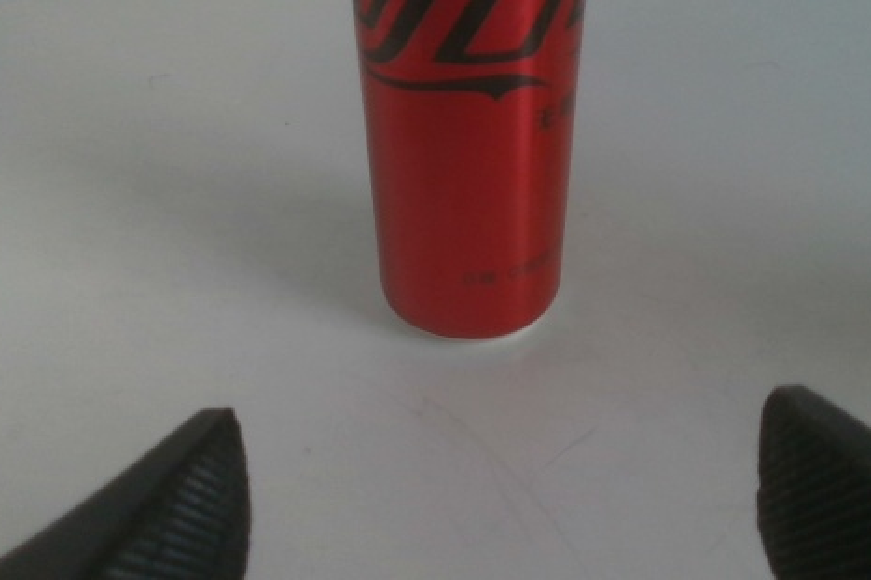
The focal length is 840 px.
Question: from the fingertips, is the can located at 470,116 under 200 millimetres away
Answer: Yes

